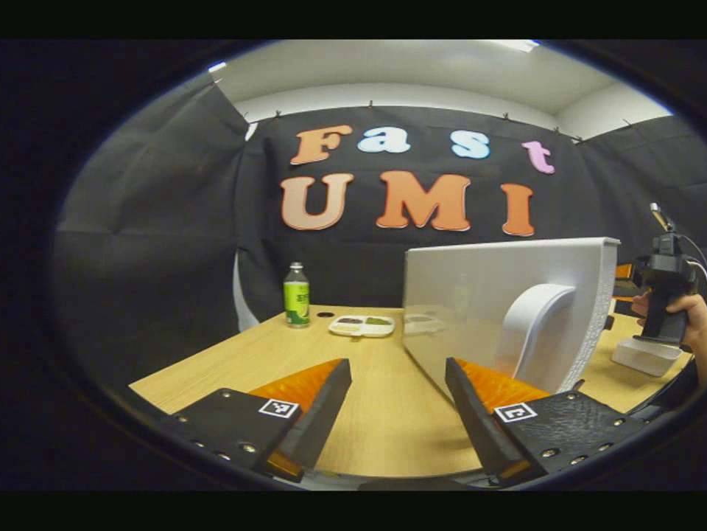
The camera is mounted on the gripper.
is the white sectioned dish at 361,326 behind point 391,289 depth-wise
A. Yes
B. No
B

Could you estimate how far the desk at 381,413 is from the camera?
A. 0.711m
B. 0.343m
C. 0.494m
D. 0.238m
D

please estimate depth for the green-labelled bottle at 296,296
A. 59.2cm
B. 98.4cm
A

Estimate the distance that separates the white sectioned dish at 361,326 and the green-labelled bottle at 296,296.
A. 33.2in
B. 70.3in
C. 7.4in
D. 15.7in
C

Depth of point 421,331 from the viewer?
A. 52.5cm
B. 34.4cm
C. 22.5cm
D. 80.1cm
B

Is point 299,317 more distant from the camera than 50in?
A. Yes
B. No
B

